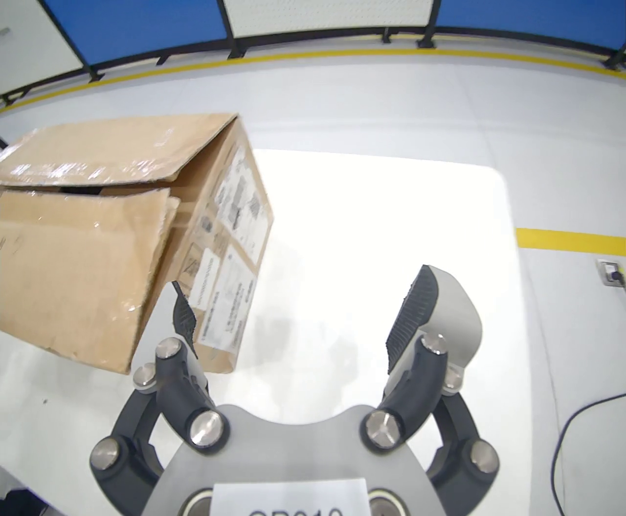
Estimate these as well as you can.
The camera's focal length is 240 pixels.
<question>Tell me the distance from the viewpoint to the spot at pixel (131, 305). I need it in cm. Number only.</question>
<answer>15.1</answer>
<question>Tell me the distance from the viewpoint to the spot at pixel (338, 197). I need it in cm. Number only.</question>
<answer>37.2</answer>
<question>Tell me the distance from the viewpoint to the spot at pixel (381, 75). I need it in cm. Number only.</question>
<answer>153.3</answer>
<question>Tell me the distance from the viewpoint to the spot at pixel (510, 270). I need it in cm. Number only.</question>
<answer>29.5</answer>
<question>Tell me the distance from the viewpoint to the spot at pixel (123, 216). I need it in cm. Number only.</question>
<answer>18.5</answer>
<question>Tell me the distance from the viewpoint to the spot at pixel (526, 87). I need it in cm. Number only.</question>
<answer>134.0</answer>
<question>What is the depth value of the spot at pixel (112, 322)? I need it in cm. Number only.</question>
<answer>14.8</answer>
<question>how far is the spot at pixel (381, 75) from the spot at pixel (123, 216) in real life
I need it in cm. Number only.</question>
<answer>191.8</answer>
